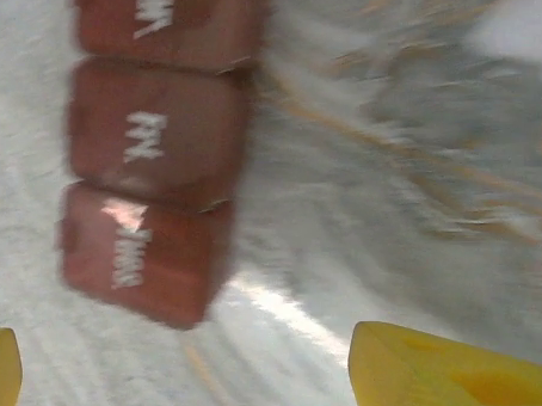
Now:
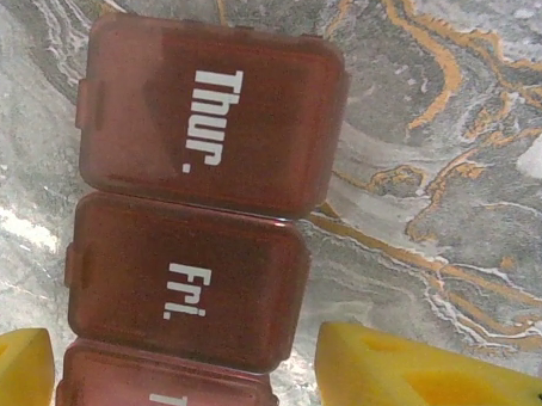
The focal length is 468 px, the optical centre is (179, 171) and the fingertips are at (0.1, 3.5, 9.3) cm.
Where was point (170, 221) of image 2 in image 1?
[133, 78]
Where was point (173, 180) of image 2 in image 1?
[134, 44]
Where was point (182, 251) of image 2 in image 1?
[142, 102]
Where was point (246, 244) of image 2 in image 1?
[188, 94]
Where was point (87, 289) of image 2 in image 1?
[80, 137]
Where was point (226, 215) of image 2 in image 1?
[172, 70]
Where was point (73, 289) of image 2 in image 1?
[72, 136]
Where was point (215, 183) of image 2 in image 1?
[163, 44]
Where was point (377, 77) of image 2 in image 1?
out of view
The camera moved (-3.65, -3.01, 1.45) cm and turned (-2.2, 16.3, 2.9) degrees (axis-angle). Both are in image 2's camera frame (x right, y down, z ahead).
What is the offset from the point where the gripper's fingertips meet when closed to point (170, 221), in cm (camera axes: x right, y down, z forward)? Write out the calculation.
Match in image 1: (133, 78)
Lens distortion: small
Corrected for the turn = (133, 78) rotated by (2.2, -16.3, -2.9) degrees = (-16, 58)
Shift in x = -16 - 170 = -186 px
Pixels from centre = -16 - 179 = -195 px
Depth = (focal length × move right - pixels from centre × move ahead) / shift = (468 × (-3.65) - (-195) × 1.45) / (-186) = (-1708.2 - (-282.75)) / (-186) = -1425.45 / (-186) = 7.7 cm
Right of the camera = (x - centre x) × depth / focal length = (170 - 179) × 7.7 / 468 = -0.1 cm
Down from the camera = (y - centre y) × depth / focal length = (221 - 171) × 7.7 / 468 = 0.8 cm
Offset = (right, down, depth) - fingertips = (-0.1, 0.8, 7.7) - (0.1, 3.5, 9.3) = (-0.2, -2.7, -1.6) cm
Would closing now pinch that exact spot? no
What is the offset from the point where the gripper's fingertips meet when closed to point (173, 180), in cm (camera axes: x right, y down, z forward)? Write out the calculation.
Match in image 1: (134, 44)
Lens distortion: small
Corrected for the turn = (134, 44) rotated by (2.2, -16.3, -2.9) degrees = (-17, 20)
Shift in x = -17 - 173 = -190 px
Pixels from centre = -17 - 179 = -196 px
Depth = (focal length × move right - pixels from centre × move ahead) / shift = (468 × (-3.65) - (-196) × 1.45) / (-190) = (-1708.2 - (-284.2)) / (-190) = -1424 / (-190) = 7.5 cm
Right of the camera = (x - centre x) × depth / focal length = (173 - 179) × 7.5 / 468 = -0.1 cm
Down from the camera = (y - centre y) × depth / focal length = (180 - 171) × 7.5 / 468 = 0.1 cm
Offset = (right, down, depth) - fingertips = (-0.1, 0.1, 7.5) - (0.1, 3.5, 9.3) = (-0.2, -3.4, -1.8) cm
Would closing now pinch that exact spot? no
